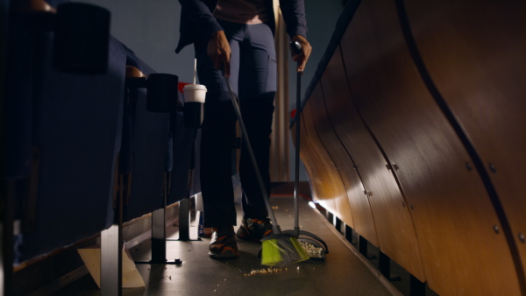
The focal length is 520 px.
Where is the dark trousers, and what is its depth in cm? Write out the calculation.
Pixel: (224, 120)
Edge pixels: (228, 223), (245, 25)
Size in the image = sqrt((245 - 228)^2 + (223 - 25)^2) = 199 px
Actual size ≈ 95.1 cm
Distance from the camera = focal length * actual size / size in the image = 520 * 95.1 / 199 = 248.5 cm
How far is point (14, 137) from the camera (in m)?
1.216
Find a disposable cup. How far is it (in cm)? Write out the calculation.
Pixel: (194, 104)
Edge pixels: (193, 127), (195, 84)
Size in the image = sqrt((195 - 193)^2 + (127 - 84)^2) = 43 px
Actual size ≈ 17.5 cm
Distance from the camera = focal length * actual size / size in the image = 520 * 17.5 / 43 = 211.6 cm
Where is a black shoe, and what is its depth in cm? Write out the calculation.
Pixel: (254, 229)
Edge pixels: (236, 234), (271, 225)
Size in the image = sqrt((271 - 236)^2 + (234 - 225)^2) = 36 px
Actual size ≈ 18.6 cm
Distance from the camera = focal length * actual size / size in the image = 520 * 18.6 / 36 = 268.7 cm
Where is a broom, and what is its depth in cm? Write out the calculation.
Pixel: (277, 240)
Edge pixels: (226, 79), (286, 264)
Size in the image = sqrt((286 - 226)^2 + (264 - 79)^2) = 194 px
Actual size ≈ 74.2 cm
Distance from the camera = focal length * actual size / size in the image = 520 * 74.2 / 194 = 198.9 cm
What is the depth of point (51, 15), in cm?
124.2
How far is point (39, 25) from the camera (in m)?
1.257
